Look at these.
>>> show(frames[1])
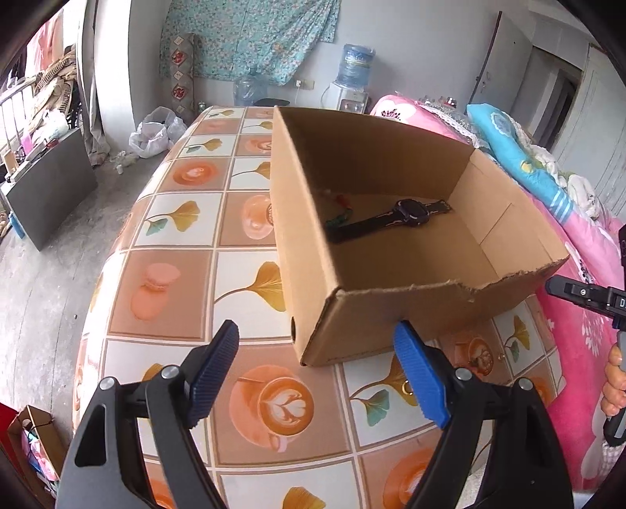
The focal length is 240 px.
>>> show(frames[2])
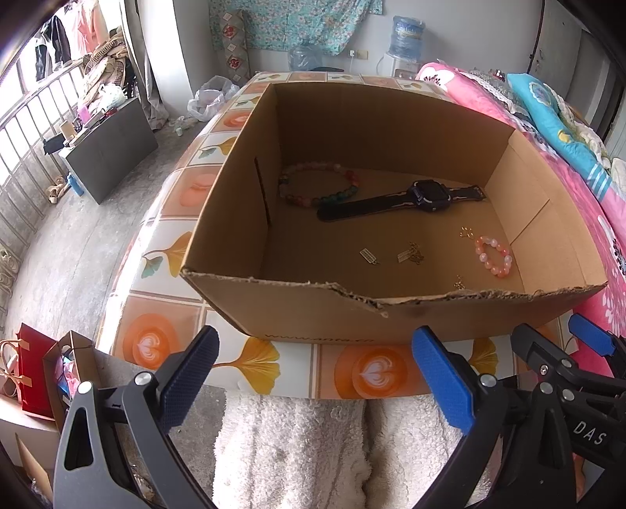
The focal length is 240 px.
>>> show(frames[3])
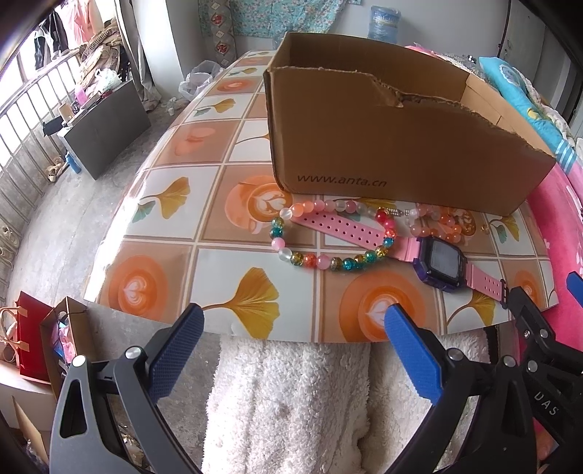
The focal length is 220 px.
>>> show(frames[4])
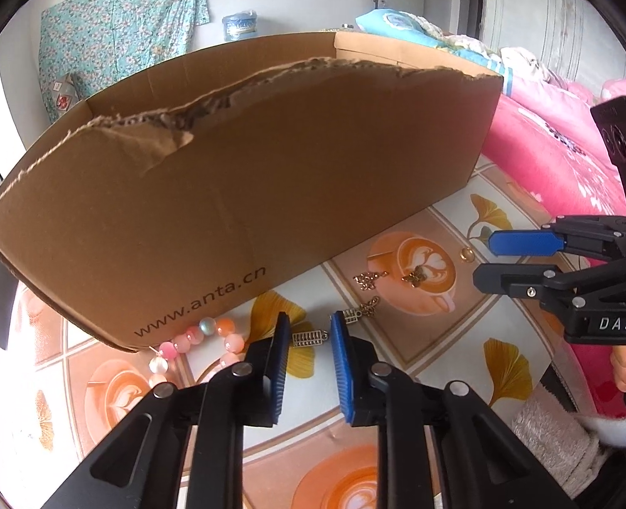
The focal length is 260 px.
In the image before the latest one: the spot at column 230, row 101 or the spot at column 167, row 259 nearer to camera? the spot at column 167, row 259
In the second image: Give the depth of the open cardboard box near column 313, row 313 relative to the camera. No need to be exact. roughly 4 inches
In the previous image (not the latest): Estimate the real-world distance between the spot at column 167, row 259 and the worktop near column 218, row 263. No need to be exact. roughly 2 inches
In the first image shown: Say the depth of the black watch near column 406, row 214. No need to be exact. roughly 11 inches
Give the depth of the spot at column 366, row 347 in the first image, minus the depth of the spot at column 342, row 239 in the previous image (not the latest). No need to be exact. -1 inch
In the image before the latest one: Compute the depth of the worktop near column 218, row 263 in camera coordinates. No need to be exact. roughly 7 inches
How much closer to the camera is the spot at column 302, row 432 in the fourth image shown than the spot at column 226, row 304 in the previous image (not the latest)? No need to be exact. 2 inches
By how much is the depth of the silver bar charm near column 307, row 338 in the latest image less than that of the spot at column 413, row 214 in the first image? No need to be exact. 6 inches
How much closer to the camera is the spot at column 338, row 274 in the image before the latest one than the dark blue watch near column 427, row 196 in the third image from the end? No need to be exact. 3 inches
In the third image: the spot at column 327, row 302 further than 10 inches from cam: no
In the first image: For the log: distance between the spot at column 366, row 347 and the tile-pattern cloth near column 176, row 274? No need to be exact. roughly 7 inches
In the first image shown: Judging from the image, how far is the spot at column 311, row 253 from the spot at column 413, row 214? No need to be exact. roughly 9 inches
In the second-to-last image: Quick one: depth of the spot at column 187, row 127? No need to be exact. roughly 10 inches
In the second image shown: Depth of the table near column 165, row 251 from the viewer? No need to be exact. roughly 9 inches
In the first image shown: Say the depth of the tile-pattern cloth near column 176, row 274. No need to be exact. roughly 8 inches
